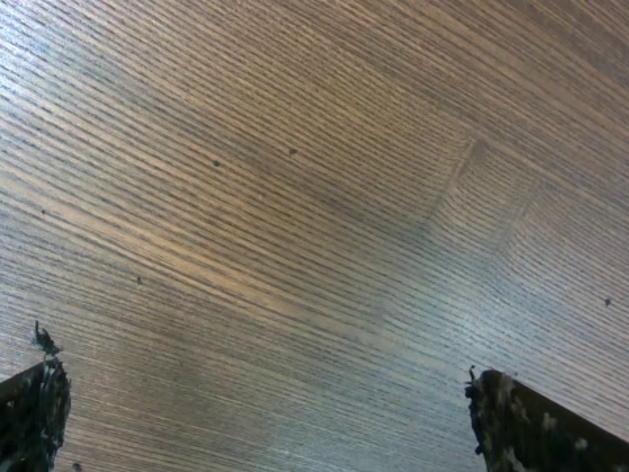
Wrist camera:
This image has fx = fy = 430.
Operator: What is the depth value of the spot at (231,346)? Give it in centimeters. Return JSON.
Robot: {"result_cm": 16.1}
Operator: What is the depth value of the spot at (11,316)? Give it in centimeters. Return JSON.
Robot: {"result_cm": 13.5}
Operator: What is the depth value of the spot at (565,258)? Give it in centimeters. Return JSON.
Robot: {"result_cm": 19.8}
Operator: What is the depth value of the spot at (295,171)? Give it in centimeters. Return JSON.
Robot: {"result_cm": 15.4}
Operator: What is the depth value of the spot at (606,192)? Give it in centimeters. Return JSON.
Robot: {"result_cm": 19.7}
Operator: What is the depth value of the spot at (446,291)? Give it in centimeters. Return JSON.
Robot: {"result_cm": 18.3}
